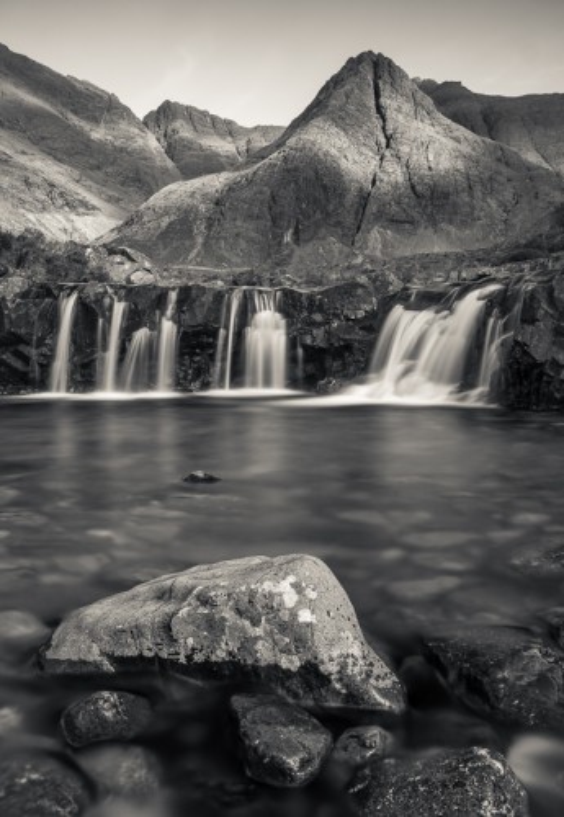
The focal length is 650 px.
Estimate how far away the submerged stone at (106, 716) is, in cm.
257.8
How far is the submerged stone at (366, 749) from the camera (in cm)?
241.8
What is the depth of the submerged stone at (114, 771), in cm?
235.5
